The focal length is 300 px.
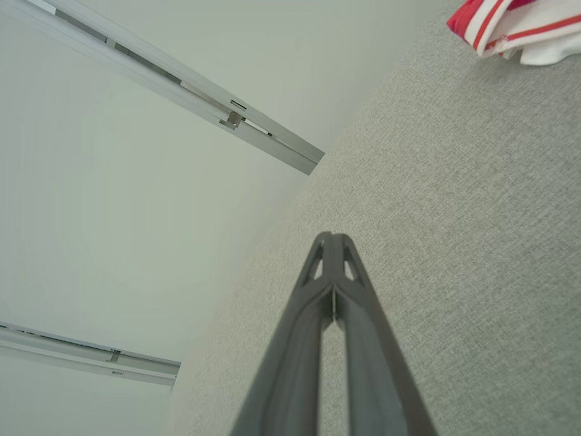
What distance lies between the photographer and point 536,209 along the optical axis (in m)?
0.132

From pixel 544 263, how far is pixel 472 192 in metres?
0.059

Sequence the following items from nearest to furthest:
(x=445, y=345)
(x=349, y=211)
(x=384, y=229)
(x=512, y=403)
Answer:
(x=512, y=403) → (x=445, y=345) → (x=384, y=229) → (x=349, y=211)

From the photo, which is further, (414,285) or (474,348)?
(414,285)

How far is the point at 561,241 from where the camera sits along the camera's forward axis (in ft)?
0.387

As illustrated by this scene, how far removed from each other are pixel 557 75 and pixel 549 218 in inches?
3.29

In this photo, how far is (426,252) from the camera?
0.599 ft

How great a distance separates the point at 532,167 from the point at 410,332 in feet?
0.367

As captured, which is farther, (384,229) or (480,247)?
(384,229)

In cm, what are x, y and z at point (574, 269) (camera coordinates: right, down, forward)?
(11.7, 2.2, 11.0)

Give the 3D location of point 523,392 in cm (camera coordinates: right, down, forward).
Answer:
(9.6, 7.2, 11.2)

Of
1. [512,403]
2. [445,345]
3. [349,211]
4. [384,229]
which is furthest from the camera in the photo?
[349,211]

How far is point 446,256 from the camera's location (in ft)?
0.552

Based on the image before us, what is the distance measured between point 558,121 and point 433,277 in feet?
0.345

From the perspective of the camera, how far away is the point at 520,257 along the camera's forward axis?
5.17 inches

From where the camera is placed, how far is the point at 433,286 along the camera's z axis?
16.9 centimetres

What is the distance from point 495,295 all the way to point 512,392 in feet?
0.138

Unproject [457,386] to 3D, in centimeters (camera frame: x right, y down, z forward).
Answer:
(8.0, 8.1, 13.6)

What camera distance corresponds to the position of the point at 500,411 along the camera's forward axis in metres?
0.117

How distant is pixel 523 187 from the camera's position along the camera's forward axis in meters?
0.141

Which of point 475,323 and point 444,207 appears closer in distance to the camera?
point 475,323

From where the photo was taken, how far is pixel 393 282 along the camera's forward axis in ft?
0.648

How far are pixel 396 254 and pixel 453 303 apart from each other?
0.058 m
